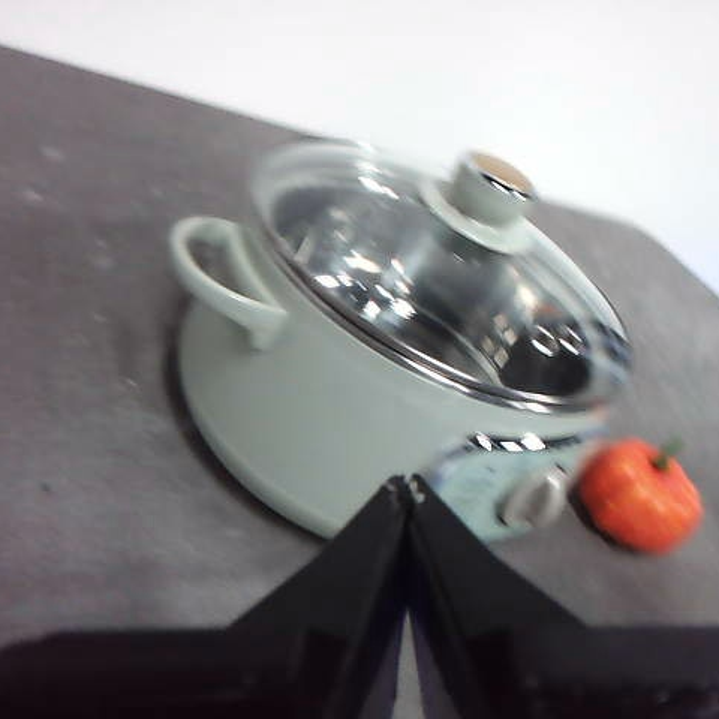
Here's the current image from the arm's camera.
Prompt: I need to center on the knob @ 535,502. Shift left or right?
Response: Right

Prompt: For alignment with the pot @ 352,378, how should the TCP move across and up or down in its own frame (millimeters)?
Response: 23 millimeters left; 39 millimeters down

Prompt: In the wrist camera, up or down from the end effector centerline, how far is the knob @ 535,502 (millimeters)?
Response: 112 millimeters down

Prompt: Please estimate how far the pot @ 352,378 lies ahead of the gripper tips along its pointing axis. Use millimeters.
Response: 159 millimeters

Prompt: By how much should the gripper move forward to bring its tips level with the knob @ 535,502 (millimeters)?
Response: 175 millimeters

